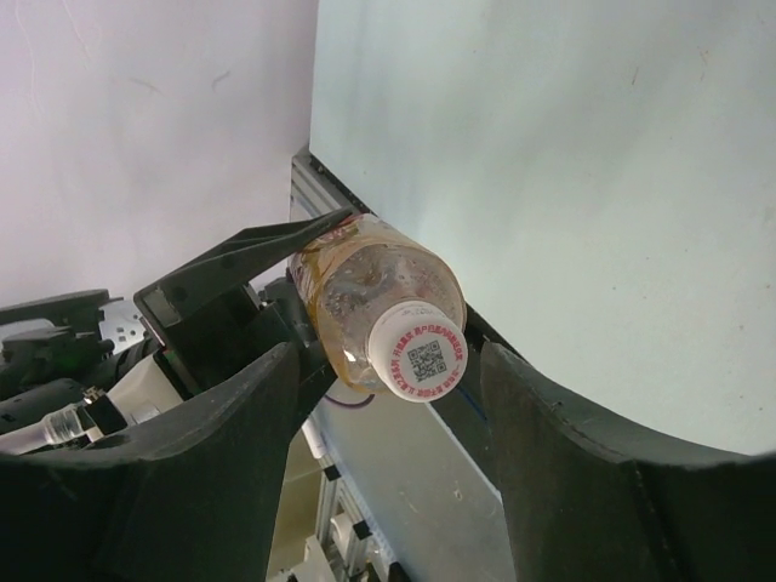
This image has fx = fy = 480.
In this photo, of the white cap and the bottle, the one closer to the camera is the white cap.
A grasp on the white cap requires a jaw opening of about 3.3 cm.
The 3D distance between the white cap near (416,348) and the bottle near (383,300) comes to 3.1 cm.
